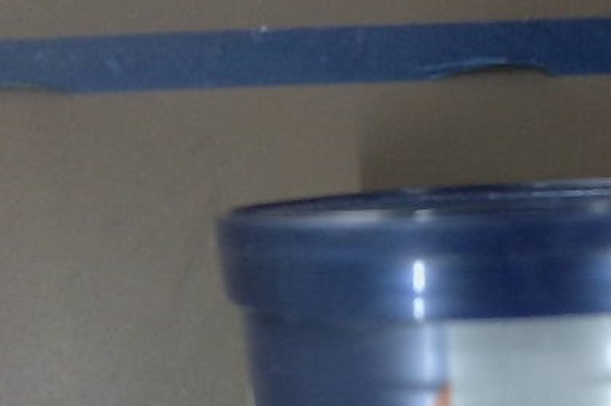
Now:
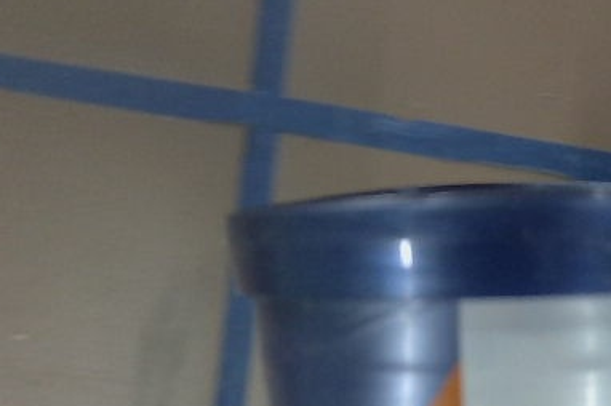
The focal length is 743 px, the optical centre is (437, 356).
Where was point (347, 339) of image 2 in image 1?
moved
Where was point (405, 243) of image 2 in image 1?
moved
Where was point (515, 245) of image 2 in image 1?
moved
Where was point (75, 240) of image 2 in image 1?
out of view
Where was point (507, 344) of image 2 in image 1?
moved
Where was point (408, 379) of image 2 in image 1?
moved
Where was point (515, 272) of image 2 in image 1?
moved
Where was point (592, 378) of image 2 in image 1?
moved
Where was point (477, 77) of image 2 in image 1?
out of view
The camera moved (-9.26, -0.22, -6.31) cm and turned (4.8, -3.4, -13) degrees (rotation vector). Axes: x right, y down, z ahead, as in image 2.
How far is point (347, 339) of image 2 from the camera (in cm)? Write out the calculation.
Match in image 1: it moved, so can't triangulate
Depth ≈ 8.9 cm
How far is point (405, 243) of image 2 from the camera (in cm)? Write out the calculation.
Match in image 1: it moved, so can't triangulate
Depth ≈ 8.4 cm
